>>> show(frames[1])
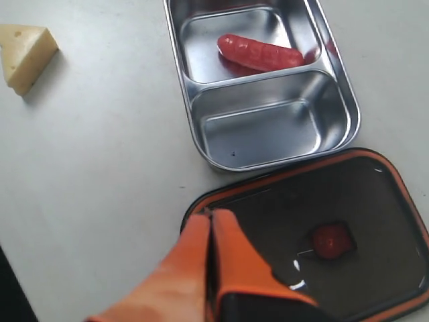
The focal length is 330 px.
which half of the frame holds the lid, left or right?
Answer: right
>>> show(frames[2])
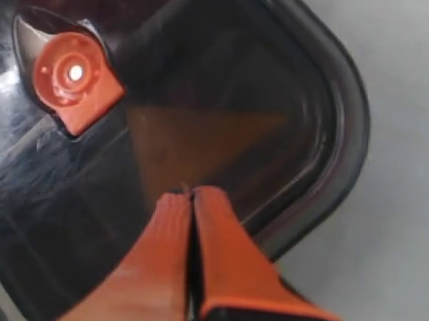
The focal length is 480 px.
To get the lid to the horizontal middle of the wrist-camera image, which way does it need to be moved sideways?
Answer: right
